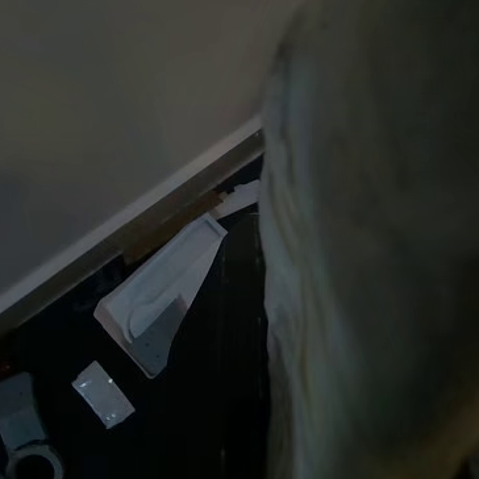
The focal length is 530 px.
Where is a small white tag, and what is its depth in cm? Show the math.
Location: (103, 394)
Edge pixels: (83, 371), (123, 420)
Size in pixels = sqrt((123 - 83)^2 + (420 - 371)^2) = 63 px
Real size: about 7.1 cm
Distance = focal length * real size / size in pixels = 530 * 7.1 / 63 = 59.7 cm
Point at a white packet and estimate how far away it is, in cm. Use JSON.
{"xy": [158, 292], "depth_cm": 61.9}
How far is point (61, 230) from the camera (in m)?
0.511
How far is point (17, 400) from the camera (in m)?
0.566
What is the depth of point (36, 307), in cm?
59.4
